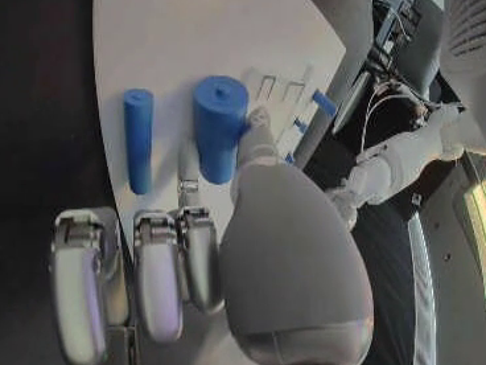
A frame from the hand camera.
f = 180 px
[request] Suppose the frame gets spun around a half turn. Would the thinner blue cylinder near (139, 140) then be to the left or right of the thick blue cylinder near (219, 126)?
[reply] right
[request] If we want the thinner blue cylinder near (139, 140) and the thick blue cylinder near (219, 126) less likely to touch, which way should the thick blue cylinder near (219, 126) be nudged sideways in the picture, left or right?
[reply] right
